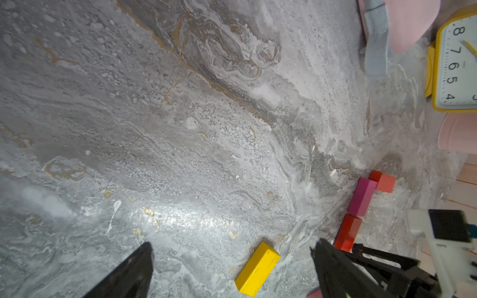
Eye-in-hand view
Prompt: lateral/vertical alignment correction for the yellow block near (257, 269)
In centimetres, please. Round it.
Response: Right 3 cm, down 12 cm

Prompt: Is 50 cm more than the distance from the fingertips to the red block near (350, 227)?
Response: Yes

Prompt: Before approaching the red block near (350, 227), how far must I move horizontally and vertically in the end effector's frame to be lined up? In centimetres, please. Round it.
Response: Right 19 cm, down 14 cm

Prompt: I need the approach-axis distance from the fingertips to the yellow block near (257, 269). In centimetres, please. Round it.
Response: 6 cm

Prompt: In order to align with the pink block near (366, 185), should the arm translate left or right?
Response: Right

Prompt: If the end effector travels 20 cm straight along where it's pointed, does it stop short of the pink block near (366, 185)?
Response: No

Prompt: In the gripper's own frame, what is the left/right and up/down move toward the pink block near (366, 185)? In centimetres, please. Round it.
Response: Right 21 cm, down 8 cm

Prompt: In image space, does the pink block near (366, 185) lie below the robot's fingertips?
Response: No

